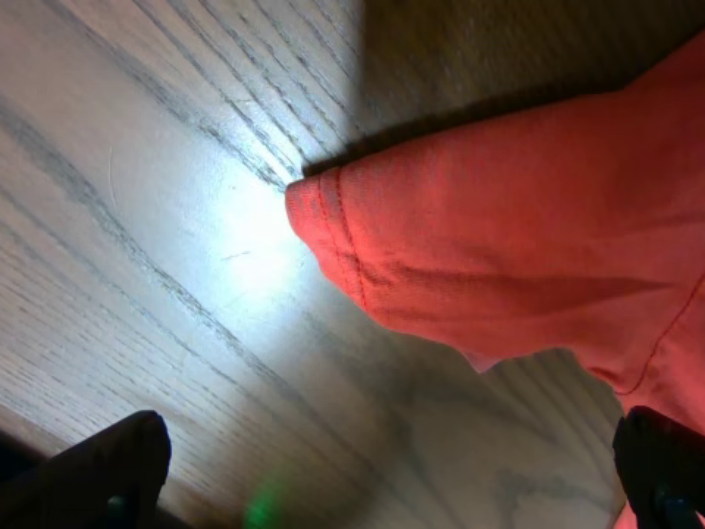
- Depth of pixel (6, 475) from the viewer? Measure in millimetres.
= 245
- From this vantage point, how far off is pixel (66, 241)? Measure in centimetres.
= 18.5
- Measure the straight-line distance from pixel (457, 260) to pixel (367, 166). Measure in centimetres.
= 4.6
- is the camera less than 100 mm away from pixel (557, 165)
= nope
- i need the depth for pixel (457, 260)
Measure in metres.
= 0.167
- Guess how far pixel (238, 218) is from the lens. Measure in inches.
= 6.8
